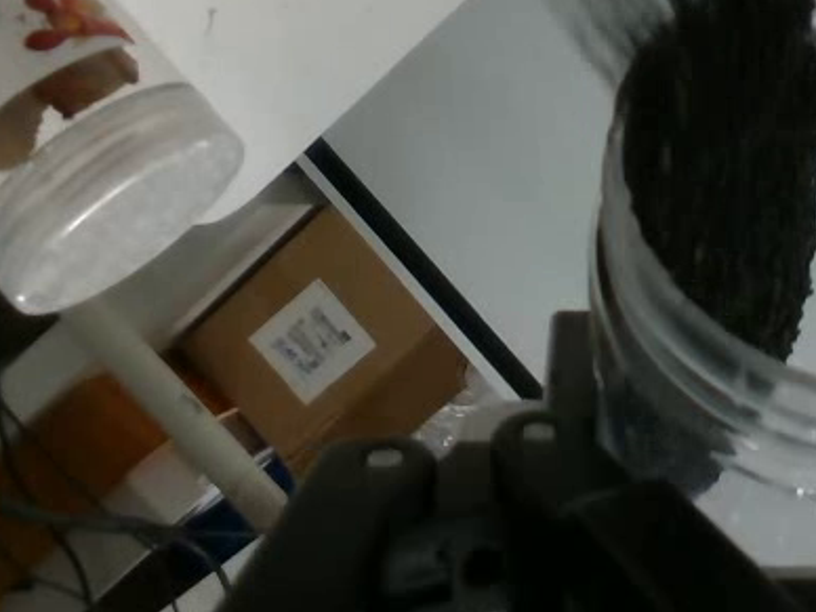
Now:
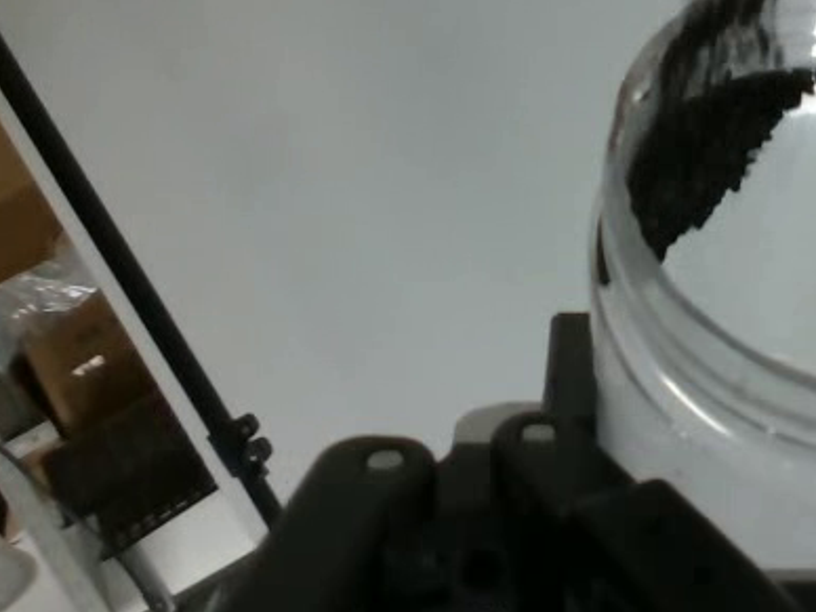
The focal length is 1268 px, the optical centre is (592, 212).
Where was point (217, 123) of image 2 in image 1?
[575, 238]
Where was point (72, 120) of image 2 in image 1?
[455, 265]
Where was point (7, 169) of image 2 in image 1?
[412, 317]
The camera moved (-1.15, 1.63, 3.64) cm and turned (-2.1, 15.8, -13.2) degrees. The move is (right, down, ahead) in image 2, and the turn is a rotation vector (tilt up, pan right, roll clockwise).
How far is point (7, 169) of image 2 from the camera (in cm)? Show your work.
In image 1: (412, 317)
Lens distortion: small
Without the rotation = (412, 317) rotated by (2.1, -15.8, 13.2) degrees = (18, 187)
Disparity in y = 187 - 169 = 18 px
Pixels from centre = 187 - 212 = -25 px
Depth = (focal length * move down - pixels from centre * move ahead) / disparity = (1268 * 1.63 - (-25) * 3.64) / 18 = (2066.84 - (-91)) / 18 = 2157.84 / 18 = 119.9 cm
